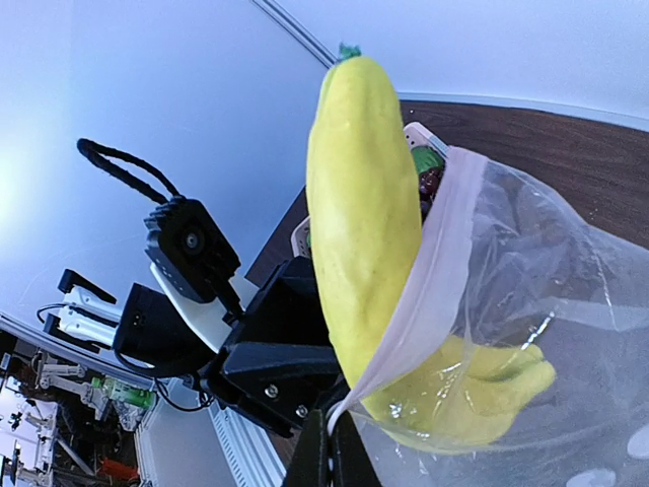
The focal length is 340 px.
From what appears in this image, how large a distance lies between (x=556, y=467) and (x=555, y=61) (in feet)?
1.650

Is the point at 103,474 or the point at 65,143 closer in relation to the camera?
the point at 65,143

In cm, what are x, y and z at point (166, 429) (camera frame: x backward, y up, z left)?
(-77.8, -51.9, 44.9)

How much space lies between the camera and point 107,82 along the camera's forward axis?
570 mm

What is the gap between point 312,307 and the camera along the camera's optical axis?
20.1cm

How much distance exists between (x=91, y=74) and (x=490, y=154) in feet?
2.569

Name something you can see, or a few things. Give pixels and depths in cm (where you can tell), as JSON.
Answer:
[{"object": "bananas", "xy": [365, 224]}, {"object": "bag", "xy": [548, 336], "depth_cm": 29.8}, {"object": "zipper", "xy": [426, 294]}]

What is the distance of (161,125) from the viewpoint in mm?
664

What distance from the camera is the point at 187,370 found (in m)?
0.228

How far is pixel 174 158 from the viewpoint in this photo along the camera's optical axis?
2.314ft

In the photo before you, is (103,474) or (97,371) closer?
(97,371)

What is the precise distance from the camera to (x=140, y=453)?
83.1 cm

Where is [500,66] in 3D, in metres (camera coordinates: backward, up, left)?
(-0.460, 0.283, -0.276)

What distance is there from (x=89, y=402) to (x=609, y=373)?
68.79 inches

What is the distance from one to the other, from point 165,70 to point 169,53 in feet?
0.133

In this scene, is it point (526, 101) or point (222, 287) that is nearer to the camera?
point (222, 287)

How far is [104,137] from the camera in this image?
23.83 inches

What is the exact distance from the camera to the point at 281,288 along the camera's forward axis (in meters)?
0.194
